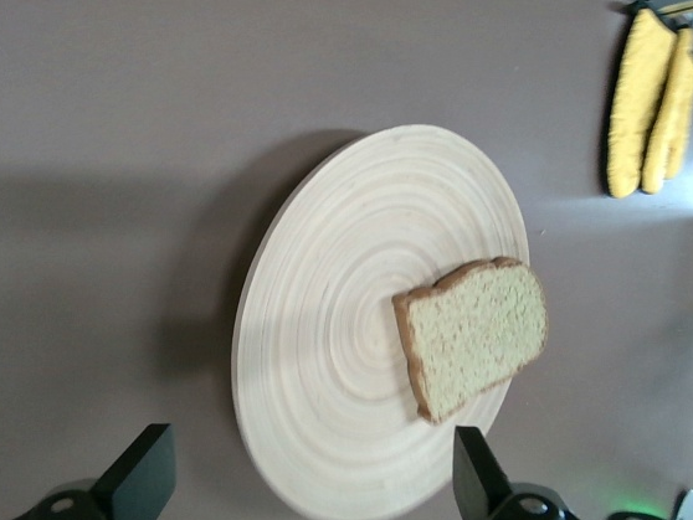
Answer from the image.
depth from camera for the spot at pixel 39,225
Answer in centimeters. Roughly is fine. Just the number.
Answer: 24
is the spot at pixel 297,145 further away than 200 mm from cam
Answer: yes
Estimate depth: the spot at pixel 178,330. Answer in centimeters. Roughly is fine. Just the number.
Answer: 29
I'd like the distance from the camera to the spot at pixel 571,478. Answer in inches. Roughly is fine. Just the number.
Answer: 27
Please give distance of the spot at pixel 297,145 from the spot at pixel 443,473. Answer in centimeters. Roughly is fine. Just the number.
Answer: 32
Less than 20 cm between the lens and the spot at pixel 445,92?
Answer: no
